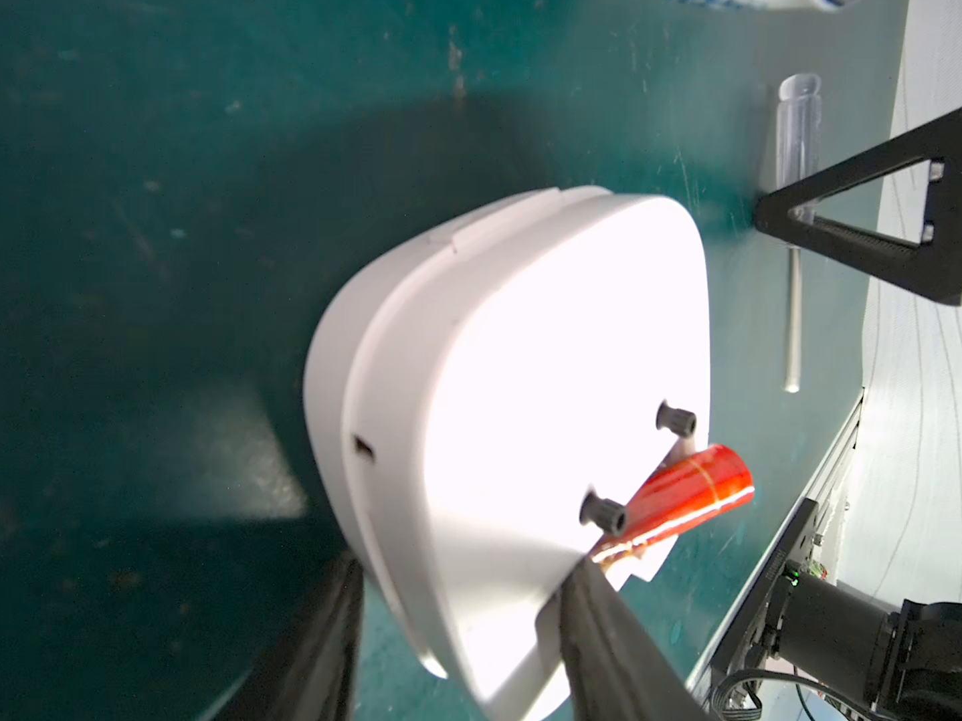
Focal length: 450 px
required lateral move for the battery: Right
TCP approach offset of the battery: 1.9cm
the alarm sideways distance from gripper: 1.0cm to the right
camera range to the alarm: 7.5cm
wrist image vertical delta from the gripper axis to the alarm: 4.1cm up
